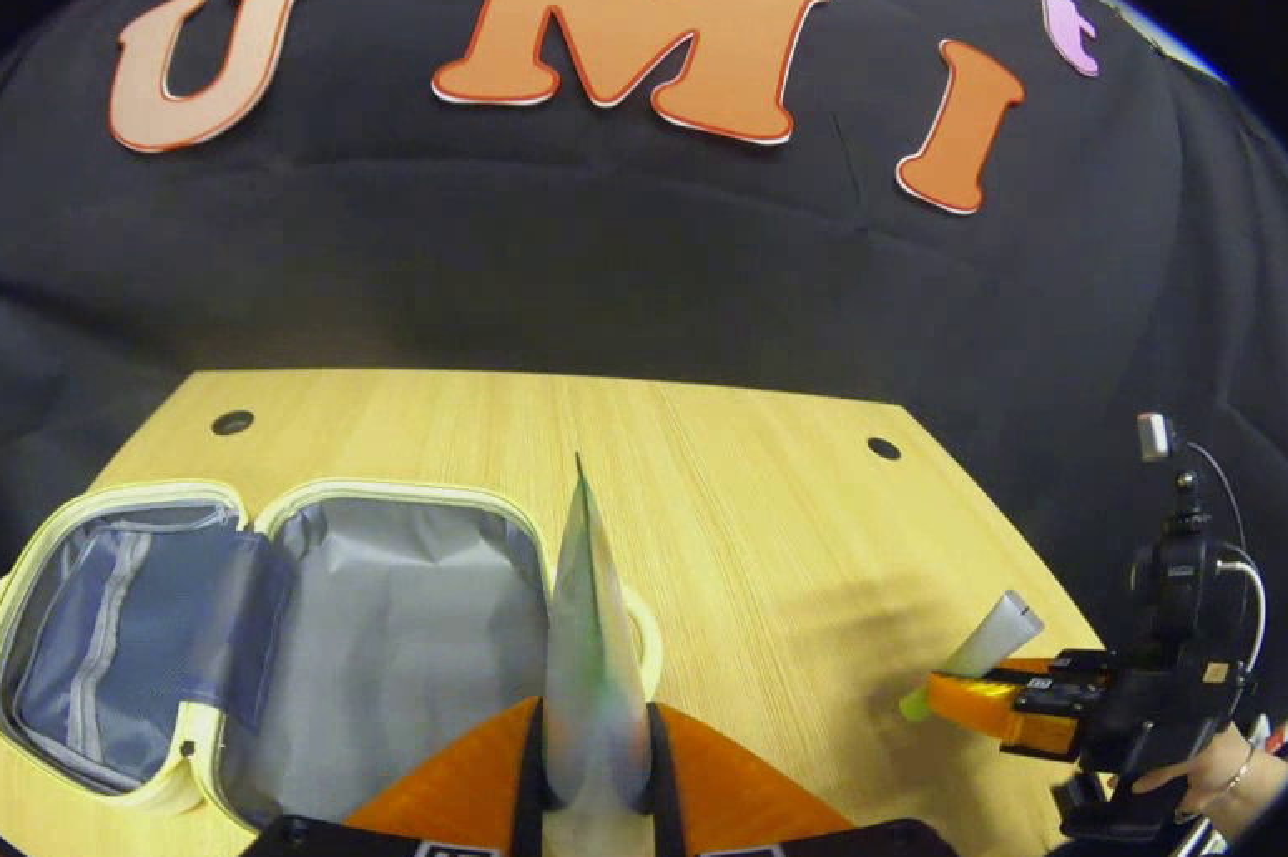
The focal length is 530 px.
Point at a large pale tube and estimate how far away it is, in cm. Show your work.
Position in the image: (590, 653)
Endpoints: (547, 664), (639, 664)
Span in pixels = 639 - 547 = 92 px
Physical span: about 2.1 cm
Distance = focal length * physical span / span in pixels = 530 * 2.1 / 92 = 12.1 cm
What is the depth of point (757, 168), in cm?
47.3
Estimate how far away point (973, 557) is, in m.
0.51
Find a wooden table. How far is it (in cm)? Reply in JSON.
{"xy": [737, 537], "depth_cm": 49.9}
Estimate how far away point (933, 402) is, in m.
0.78
